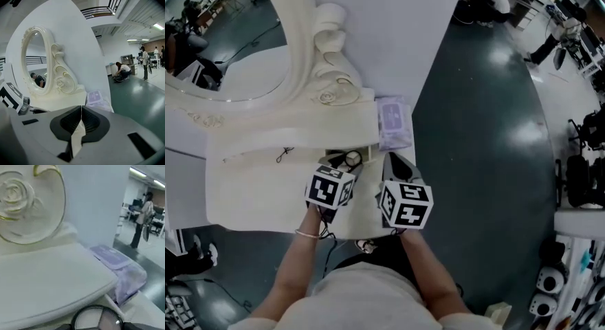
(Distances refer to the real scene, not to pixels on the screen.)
Length of the straight line joining the spot at pixel x=122, y=194 and the spot at pixel x=126, y=198?
=> 446.5 centimeters
Guess how far the round eyeshadow compact at pixel x=97, y=328 is from the lens.
=> 8.4 centimeters
How far is the spot at pixel x=38, y=171 from me, looking through this camera?
=> 16.1 centimeters
Quick one: depth of the spot at pixel x=115, y=186?
=> 28.2 centimeters
the depth at the spot at pixel x=152, y=170?
=> 346.9 centimeters
Report the point-to-point distance between the spot at pixel x=152, y=170 and the round eyeshadow compact at pixel x=97, y=328.
=> 504.4 centimeters
Check: the spot at pixel x=122, y=194 nearer than 60 centimeters to camera? Reply YES or NO.
=> YES
